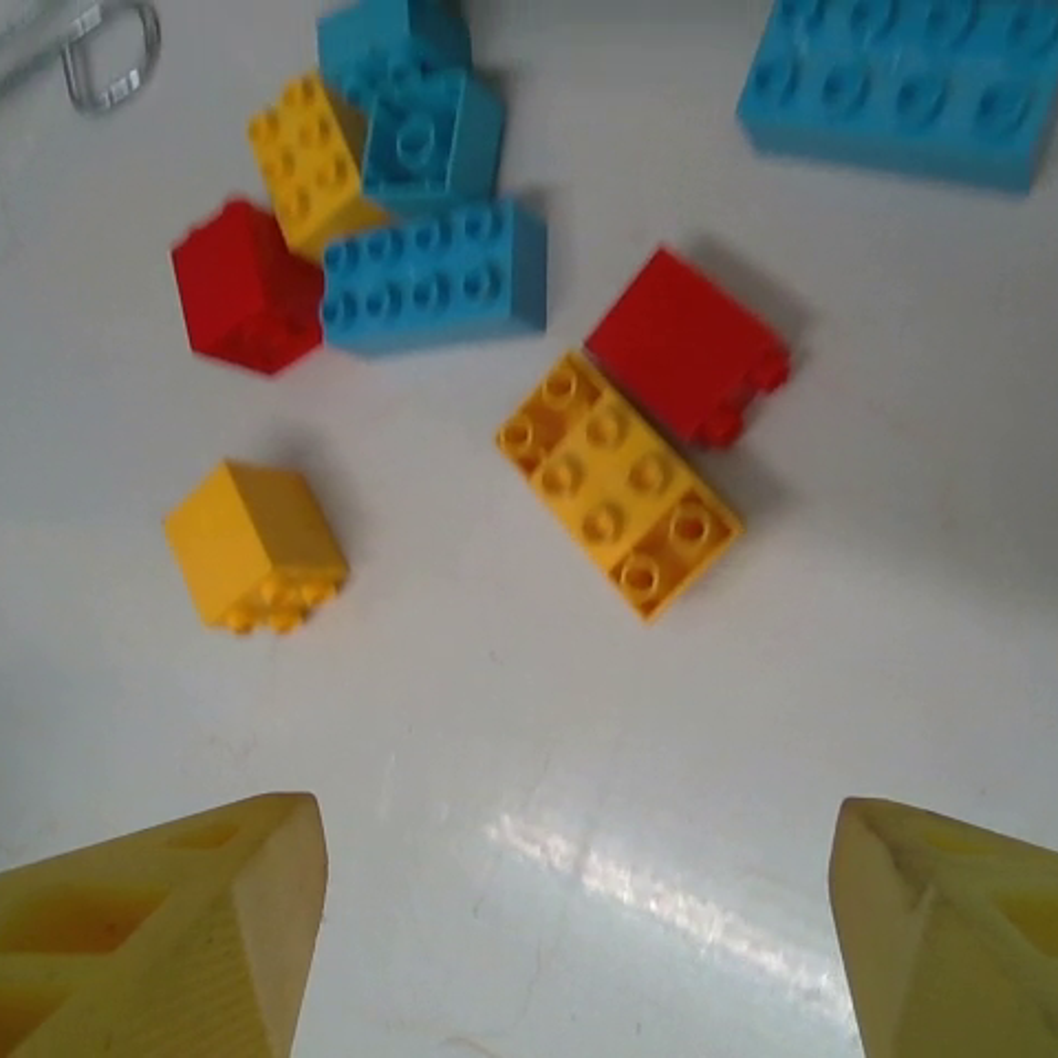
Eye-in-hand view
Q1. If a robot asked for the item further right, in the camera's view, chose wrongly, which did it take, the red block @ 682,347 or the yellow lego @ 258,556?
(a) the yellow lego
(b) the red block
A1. (a) the yellow lego

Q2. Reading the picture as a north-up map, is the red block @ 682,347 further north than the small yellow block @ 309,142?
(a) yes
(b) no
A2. (b) no

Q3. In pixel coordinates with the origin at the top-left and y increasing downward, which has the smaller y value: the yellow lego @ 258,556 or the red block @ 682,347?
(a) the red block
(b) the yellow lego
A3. (a) the red block

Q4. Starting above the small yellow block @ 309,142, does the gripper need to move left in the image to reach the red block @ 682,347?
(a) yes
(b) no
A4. (b) no

